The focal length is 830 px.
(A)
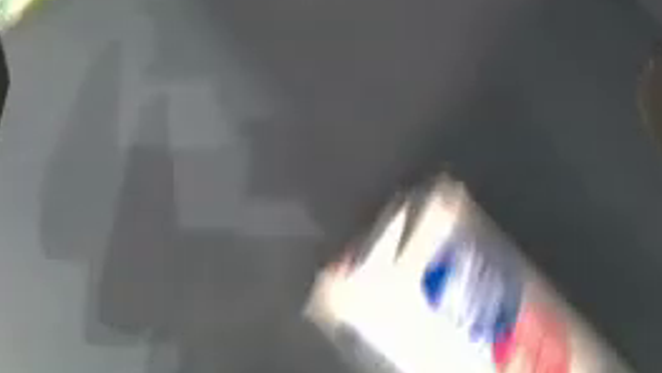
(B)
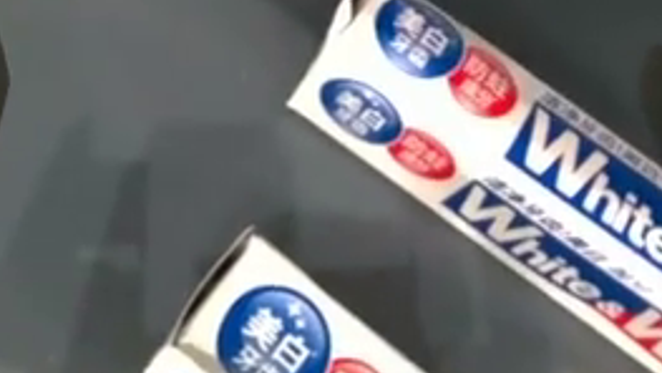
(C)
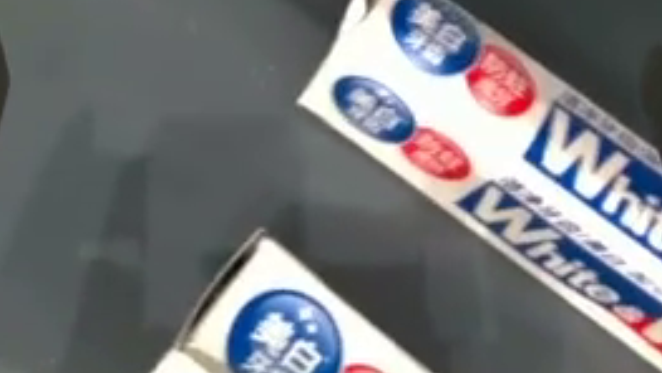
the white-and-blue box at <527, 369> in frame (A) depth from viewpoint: 20.9 cm
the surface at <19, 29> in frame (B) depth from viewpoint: 24.5 cm
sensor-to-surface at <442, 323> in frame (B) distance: 26.1 cm
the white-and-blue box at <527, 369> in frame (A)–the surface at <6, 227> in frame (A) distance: 13.9 cm
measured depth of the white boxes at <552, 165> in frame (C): 22.6 cm
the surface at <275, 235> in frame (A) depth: 24.5 cm
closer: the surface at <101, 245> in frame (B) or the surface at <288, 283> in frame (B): the surface at <288, 283> in frame (B)
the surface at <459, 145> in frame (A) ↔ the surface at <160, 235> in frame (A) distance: 10.0 cm
